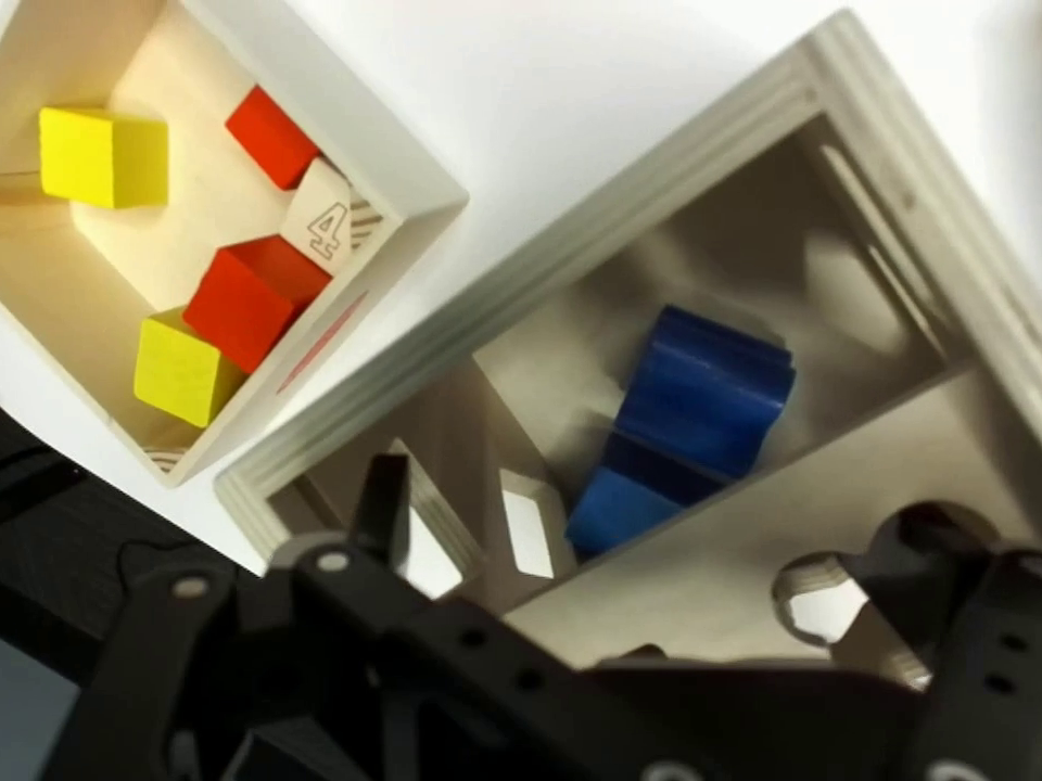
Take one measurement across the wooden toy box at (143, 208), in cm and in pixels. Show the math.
True size ≈ 14.3 cm
Endpoints: (20, 326), (320, 41)
Size in the image = √((320 - 20)² + (326 - 41)²) = 414 px
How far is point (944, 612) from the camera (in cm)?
12.4
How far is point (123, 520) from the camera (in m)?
1.467
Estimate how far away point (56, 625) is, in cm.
160.1
